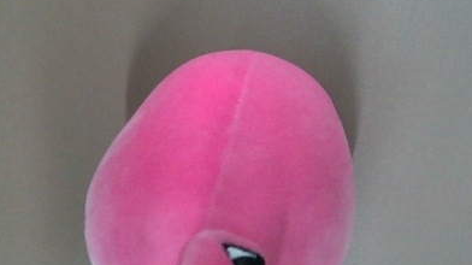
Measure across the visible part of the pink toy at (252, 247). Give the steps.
Actual size ≈ 12.3 cm
Edges: (88, 247), (346, 247)
Size in the image = 346 - 88 = 258 px
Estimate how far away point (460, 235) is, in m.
0.282
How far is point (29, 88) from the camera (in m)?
0.326
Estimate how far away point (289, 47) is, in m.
0.270
